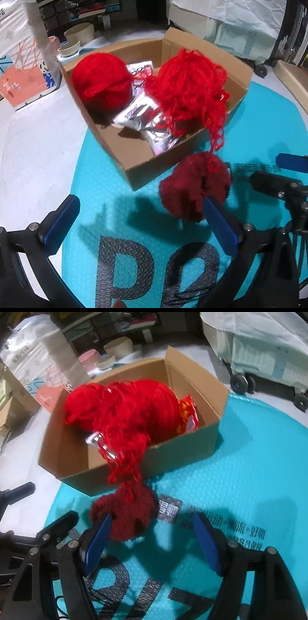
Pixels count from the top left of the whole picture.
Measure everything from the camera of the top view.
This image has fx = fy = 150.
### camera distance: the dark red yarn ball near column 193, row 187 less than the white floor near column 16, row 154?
yes

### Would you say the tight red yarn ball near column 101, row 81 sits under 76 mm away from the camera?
no

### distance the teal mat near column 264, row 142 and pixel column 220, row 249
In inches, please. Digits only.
9.2

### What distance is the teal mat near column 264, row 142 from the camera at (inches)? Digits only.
9.8

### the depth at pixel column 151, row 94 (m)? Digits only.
0.188

